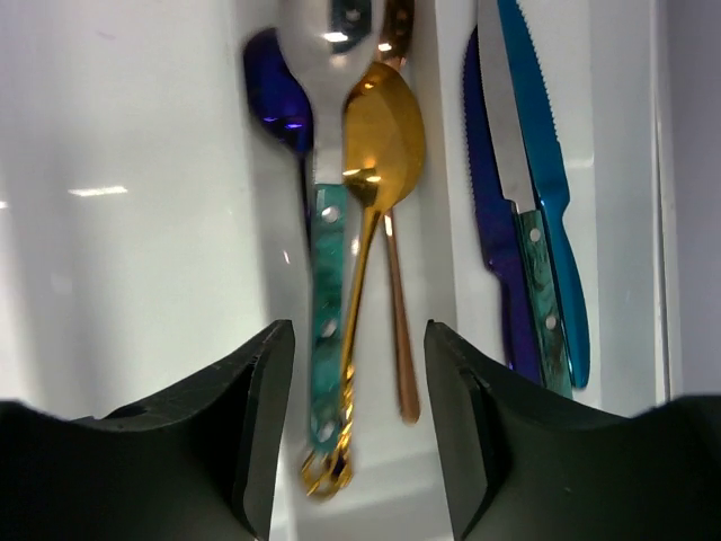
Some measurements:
Now find how far the gold spoon at (383, 135) is from the teal-handled spoon at (329, 283). (Unit: cm) Reply in plain English.
=> Somewhere around 6.5 centimeters.
What is the distance between the camera and the gold spoon at (383, 135)? (Unit: cm) Reply in plain English.
=> Close to 18.5 centimeters.
Which has the lower depth value, the copper spoon at (397, 327) or the blue spoon at (276, 102)? Reply in plain English.
=> The blue spoon sits closer.
What's the camera's distance to the teal-handled spoon at (329, 283)? (Unit: cm) Reply in plain English.
=> About 18.6 centimeters.
Need depth of point (446, 234) from the camera. (Unit: cm) Reply in plain English.
=> Around 20.3 centimeters.
